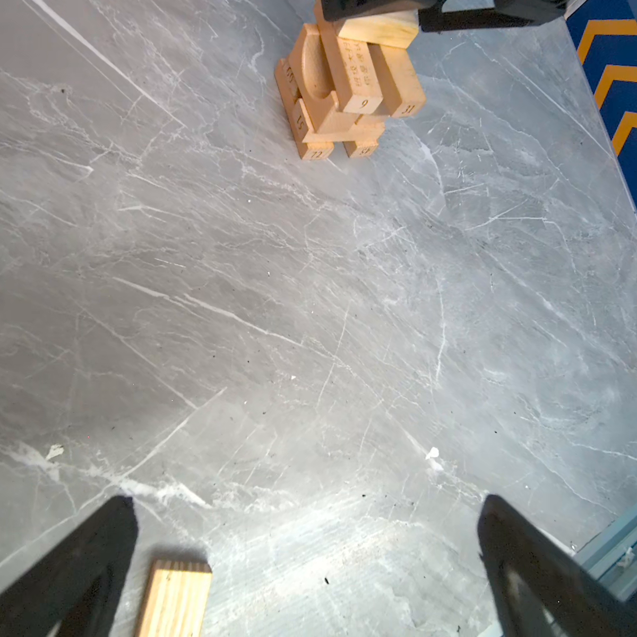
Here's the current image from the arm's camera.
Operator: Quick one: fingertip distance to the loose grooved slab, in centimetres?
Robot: roughly 13.5 cm
